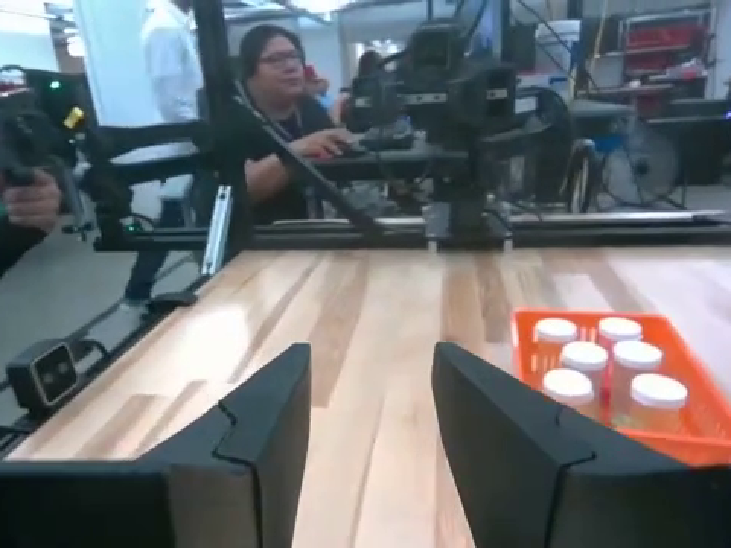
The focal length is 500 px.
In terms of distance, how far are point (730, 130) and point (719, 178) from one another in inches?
14.32

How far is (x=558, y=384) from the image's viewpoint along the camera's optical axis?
304 mm

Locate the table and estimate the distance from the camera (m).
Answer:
(355,335), 0.510 m

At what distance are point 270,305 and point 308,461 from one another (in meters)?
0.28

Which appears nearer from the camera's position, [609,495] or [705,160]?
[609,495]

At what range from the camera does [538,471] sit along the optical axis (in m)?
0.07

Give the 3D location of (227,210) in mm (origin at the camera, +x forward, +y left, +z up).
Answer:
(754, 214, 98)

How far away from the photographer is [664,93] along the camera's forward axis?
152.28 inches

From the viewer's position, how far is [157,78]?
1.39 metres

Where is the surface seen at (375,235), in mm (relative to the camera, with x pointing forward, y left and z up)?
(769, -13, 60)

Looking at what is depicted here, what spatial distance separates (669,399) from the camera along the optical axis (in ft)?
0.94

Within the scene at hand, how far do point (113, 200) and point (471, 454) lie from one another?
870 millimetres

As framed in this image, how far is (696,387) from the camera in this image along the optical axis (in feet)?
1.06

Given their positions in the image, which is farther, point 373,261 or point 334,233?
point 334,233

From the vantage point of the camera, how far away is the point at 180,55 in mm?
1372

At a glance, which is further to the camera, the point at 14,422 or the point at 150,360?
the point at 150,360

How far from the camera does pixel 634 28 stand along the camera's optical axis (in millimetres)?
3732

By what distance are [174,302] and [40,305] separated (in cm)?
285.8
